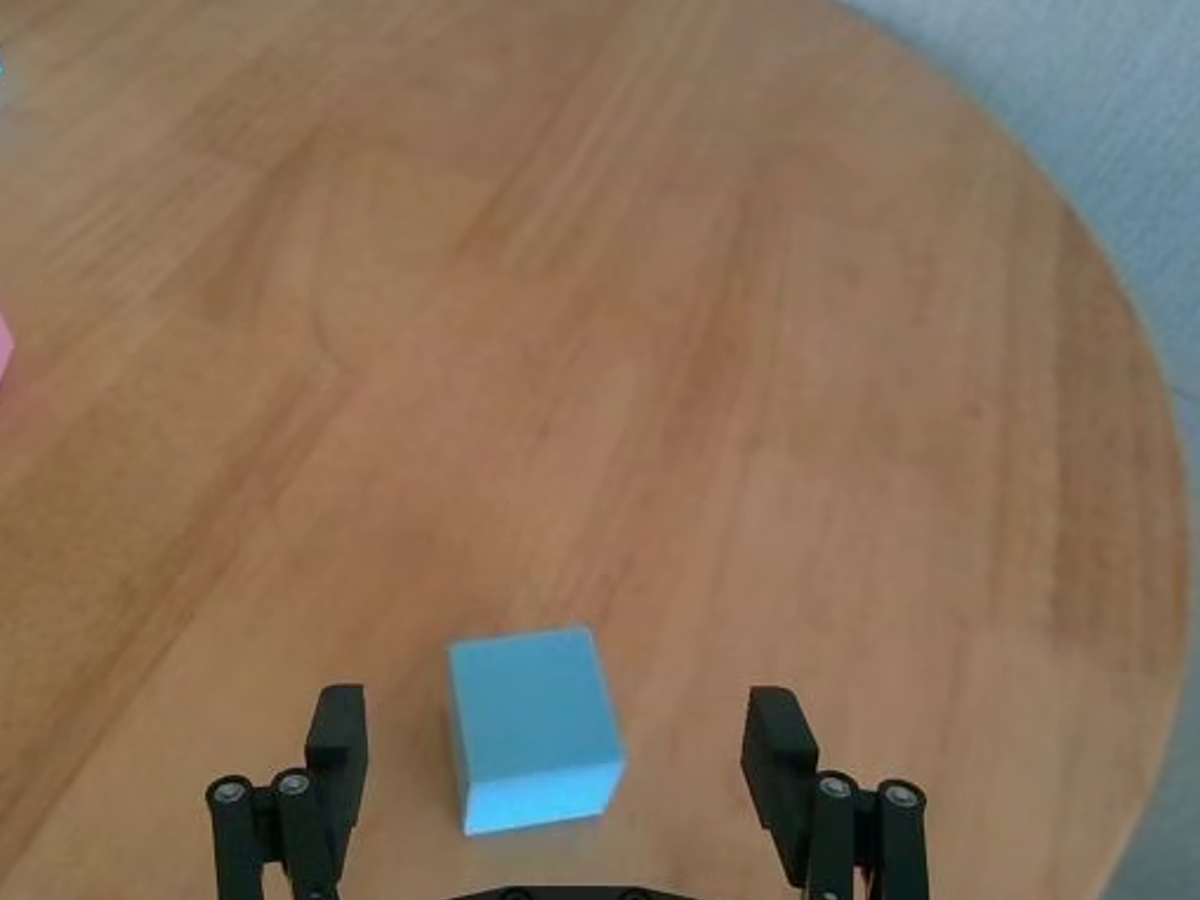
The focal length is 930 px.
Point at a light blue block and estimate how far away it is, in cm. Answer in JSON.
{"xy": [536, 726], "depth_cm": 17.9}
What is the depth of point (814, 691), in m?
0.221
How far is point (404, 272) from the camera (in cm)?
30.2
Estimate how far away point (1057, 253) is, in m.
0.333
